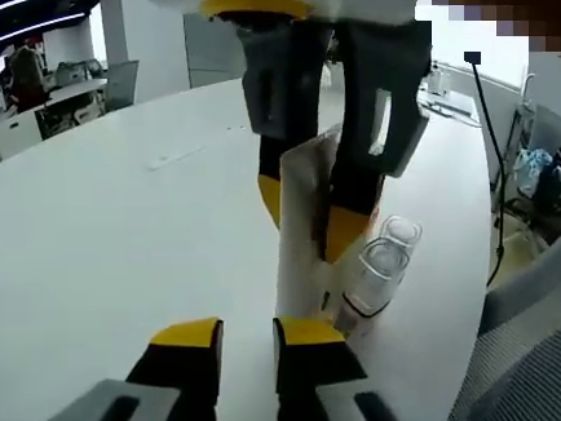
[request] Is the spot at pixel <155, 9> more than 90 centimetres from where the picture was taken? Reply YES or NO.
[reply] YES
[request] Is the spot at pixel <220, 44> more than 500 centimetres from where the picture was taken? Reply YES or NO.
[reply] NO
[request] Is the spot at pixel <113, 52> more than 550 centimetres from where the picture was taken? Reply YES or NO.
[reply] NO
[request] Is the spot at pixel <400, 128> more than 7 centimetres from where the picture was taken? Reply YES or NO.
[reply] YES
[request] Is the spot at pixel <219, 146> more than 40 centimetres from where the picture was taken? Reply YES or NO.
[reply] YES
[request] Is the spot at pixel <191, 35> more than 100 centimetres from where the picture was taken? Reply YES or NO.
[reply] YES
